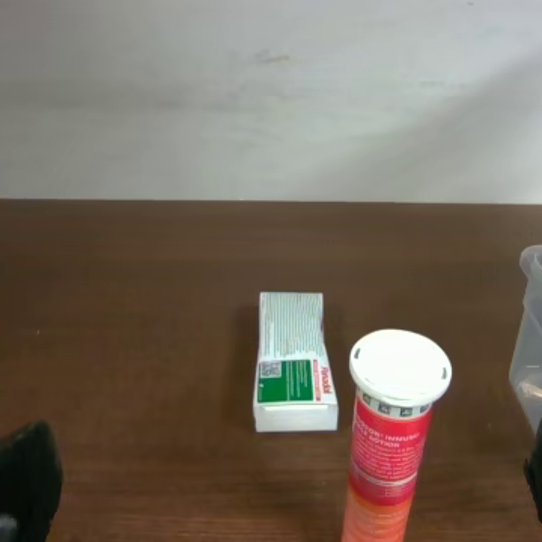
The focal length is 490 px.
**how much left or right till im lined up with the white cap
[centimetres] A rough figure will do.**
3 cm right

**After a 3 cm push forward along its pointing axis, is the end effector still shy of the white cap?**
yep

